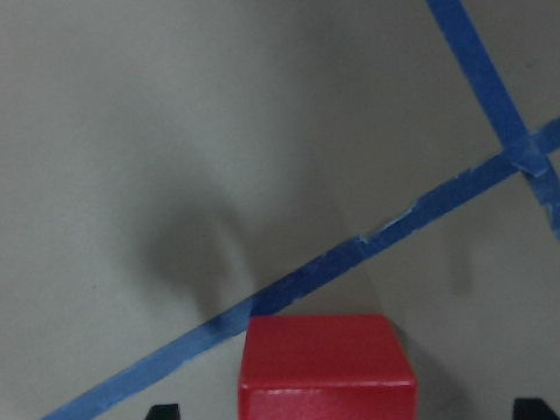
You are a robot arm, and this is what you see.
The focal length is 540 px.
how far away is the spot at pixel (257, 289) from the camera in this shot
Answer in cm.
19.1 centimeters.

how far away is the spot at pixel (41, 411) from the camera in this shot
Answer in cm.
19.8 centimeters.

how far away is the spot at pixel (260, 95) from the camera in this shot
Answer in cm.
17.9 centimeters.

